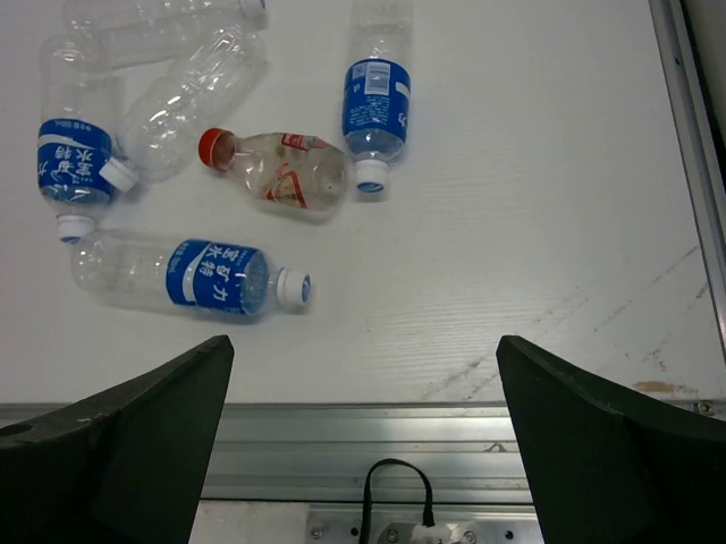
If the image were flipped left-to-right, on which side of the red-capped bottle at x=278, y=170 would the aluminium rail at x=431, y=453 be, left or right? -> left
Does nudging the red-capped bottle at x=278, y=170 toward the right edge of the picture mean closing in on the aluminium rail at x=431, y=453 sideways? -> yes
